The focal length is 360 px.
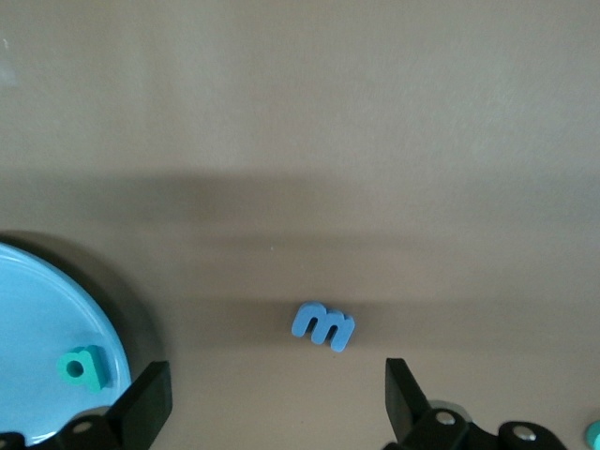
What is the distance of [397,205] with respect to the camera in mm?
220

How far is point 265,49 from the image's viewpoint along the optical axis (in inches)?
7.98

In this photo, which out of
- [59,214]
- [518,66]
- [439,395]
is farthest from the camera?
[439,395]

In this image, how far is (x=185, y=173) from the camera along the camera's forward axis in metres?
0.218

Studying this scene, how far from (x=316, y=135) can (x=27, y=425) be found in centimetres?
27.9

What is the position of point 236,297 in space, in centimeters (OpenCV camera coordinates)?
(-4.3, 4.4, 23.4)

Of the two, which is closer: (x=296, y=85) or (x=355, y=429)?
(x=296, y=85)

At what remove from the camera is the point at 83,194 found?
22.2cm

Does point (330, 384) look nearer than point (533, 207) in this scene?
No

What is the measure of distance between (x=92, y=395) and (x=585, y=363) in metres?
0.332

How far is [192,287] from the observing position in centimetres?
23.3

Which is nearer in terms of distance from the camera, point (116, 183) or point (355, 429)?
point (116, 183)

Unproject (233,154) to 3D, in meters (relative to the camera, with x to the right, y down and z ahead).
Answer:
(-0.041, -0.044, 0.215)

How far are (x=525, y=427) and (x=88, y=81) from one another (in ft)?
0.838

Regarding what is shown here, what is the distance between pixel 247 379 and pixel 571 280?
0.721ft

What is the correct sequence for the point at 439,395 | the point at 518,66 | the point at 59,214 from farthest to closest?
the point at 439,395, the point at 59,214, the point at 518,66

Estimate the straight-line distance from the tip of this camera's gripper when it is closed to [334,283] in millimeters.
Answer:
78

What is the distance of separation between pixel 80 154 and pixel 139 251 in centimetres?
6.8

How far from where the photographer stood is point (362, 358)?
24.2 cm

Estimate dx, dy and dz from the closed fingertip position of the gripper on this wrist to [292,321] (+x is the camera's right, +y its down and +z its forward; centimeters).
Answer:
(0.3, -0.2, 7.3)

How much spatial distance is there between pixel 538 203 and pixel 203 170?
20.3 cm

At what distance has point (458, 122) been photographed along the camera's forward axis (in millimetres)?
209

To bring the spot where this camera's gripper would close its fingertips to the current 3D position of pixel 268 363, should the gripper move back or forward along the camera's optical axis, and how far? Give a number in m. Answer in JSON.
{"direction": "forward", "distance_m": 0.080}

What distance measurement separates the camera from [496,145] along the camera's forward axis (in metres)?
0.211

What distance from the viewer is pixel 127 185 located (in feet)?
0.723

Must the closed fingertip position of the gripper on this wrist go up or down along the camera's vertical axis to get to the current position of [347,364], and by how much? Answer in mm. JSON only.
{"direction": "down", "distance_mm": 28}

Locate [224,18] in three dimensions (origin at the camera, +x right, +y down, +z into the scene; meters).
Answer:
(-0.043, -0.117, 0.200)
